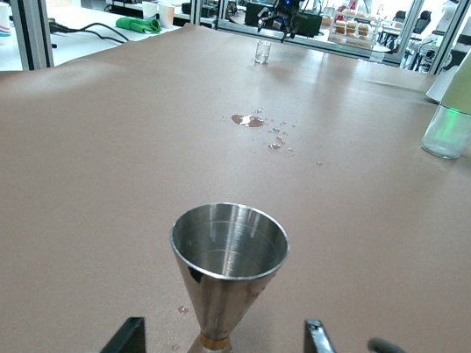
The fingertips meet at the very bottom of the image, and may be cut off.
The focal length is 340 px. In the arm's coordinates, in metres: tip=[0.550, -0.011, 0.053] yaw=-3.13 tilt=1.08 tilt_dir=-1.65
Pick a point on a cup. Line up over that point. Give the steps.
Cup: pixel (224, 297)
Where the gripper would land: (223, 349)
Error right in the image: about -0.004 m
Error up in the image: about -0.017 m, after correcting for the viewing angle (in raw pixels, the point is above the landing spot)
Image right, in the arm's axes = (cos(yaw), sin(yaw)) = (cos(-3.13), sin(-3.13)) = (-1.000, -0.012)
Image up, in the arm's axes = (-sin(yaw), cos(yaw)) = (0.012, -1.000)
Move = error right * image right + error up * image up = -0.004 * (-1.000, -0.012) + (-0.017) * (0.012, -1.000) = (0.004, 0.017) m
Target = tip + move = (0.550, -0.011) + (0.004, 0.017) = (0.554, 0.006) m
Distance to move = sqrt(0.004^2 + 0.017^2) = 0.017 m
Already lined up (within 0.02 m)? 0.017 < 0.02, so yes
